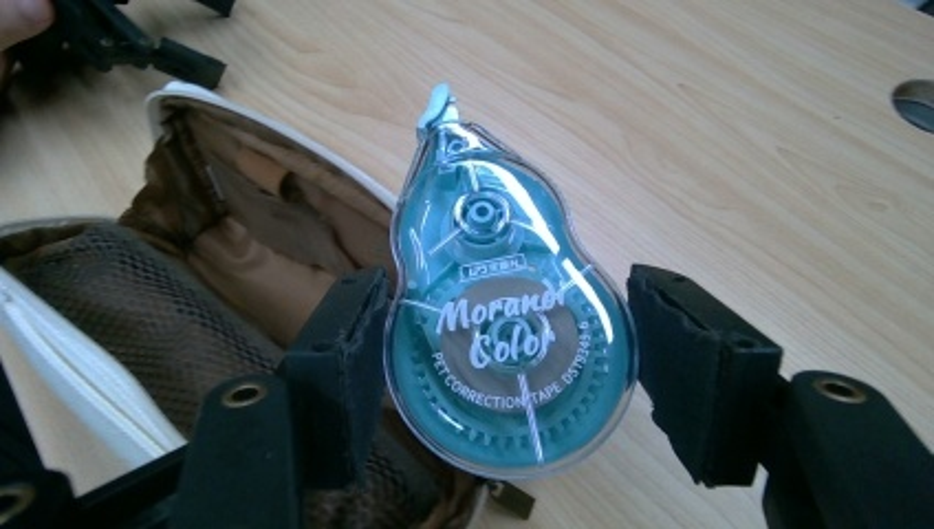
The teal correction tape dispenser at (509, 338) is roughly 3.9 cm across.
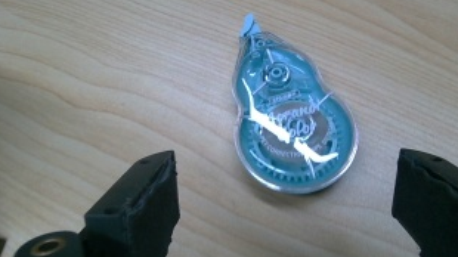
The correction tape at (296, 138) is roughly 4.8 cm across.
